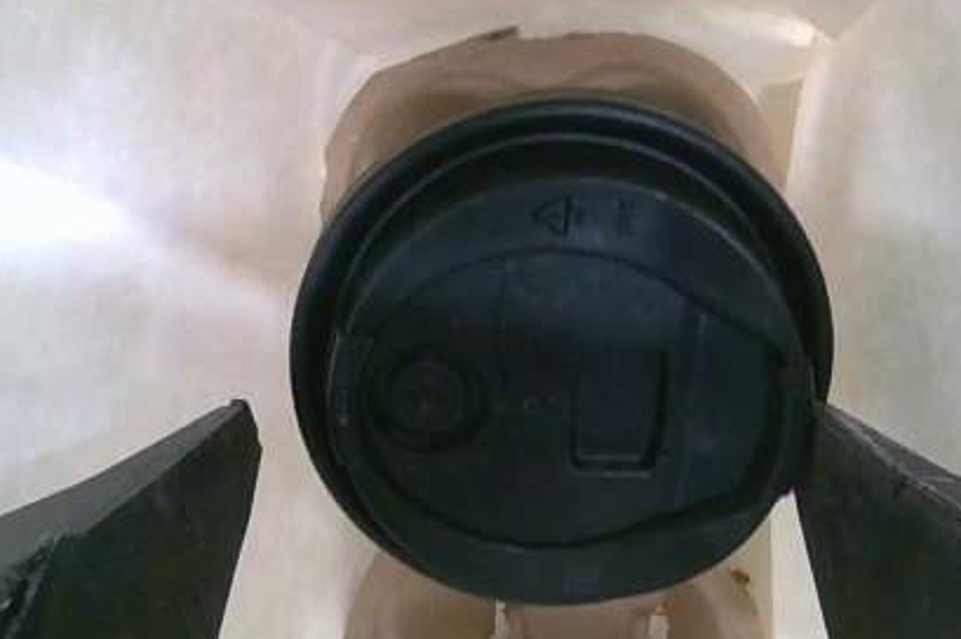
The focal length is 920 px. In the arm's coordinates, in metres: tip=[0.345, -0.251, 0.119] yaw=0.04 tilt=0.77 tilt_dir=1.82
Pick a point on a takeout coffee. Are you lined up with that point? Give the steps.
Takeout coffee: at (560, 339)
Going straight down, the gripper lands at: (516, 413)
Gap right in the image ≈ 0.010 m
Gap up in the image ≈ 0.015 m
Image right, in the arm's axes = (cos(yaw), sin(yaw)) = (cos(0.04), sin(0.04)) = (0.999, 0.040)
Image up, in the arm's axes = (-sin(yaw), cos(yaw)) = (-0.040, 0.999)
Move = gap right × image right + gap up × image up = 0.010 × (0.999, 0.040) + 0.015 × (-0.040, 0.999) = (0.009, 0.015) m
Goal = tip + move = (0.345, -0.251) + (0.009, 0.015) = (0.354, -0.236) m
Length of the move = √(0.009² + 0.015²) = 0.017 m
Lined up (within 0.02 m)? 0.017 < 0.02, so yes
